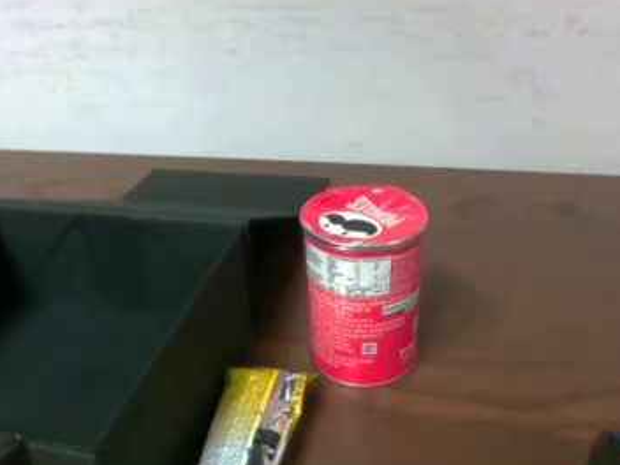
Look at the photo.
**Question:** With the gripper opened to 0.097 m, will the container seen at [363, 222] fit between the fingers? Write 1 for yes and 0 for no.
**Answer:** 1

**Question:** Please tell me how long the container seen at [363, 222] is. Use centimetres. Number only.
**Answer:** 11.7

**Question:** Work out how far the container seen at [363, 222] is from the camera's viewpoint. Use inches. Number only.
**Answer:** 12.3

